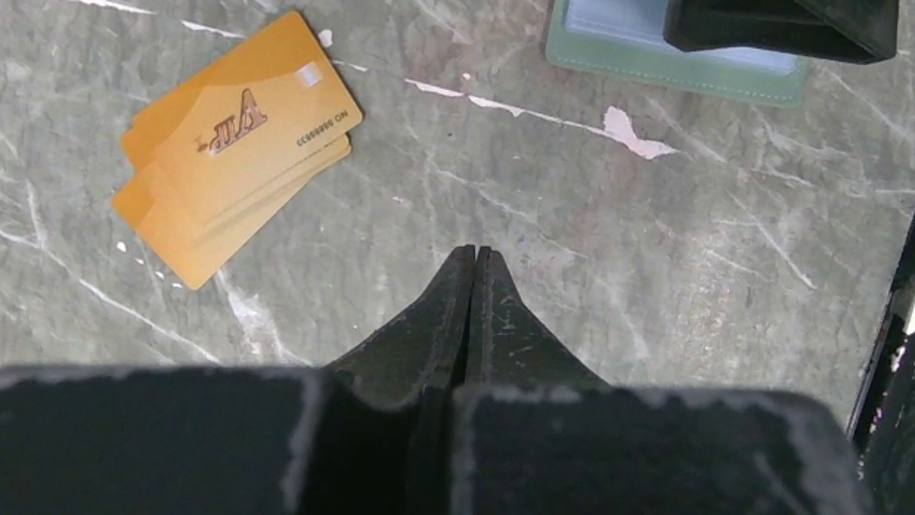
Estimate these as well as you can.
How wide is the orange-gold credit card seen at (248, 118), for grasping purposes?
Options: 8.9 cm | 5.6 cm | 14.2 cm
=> 5.6 cm
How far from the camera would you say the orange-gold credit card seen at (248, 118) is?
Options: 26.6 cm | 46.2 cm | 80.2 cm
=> 26.6 cm
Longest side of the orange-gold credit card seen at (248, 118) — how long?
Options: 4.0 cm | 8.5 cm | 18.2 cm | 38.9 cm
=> 8.5 cm
